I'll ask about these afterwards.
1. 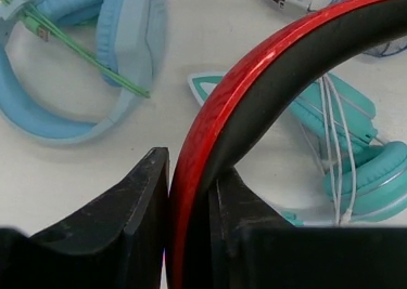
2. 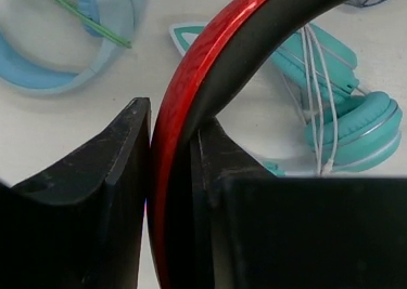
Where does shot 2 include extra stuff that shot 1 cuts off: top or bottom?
Bottom

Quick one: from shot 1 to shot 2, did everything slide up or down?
Up

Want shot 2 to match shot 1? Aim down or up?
Up

